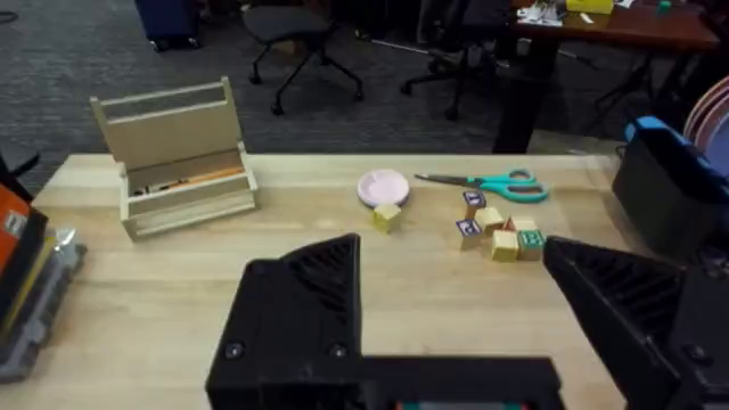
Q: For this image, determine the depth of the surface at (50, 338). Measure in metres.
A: 0.484
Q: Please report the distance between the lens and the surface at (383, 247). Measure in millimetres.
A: 585
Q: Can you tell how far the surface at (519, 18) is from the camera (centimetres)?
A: 150.8
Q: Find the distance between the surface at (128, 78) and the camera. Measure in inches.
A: 114.8
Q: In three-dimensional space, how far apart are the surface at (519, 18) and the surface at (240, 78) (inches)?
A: 78.2
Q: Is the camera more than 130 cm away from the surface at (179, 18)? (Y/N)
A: Y
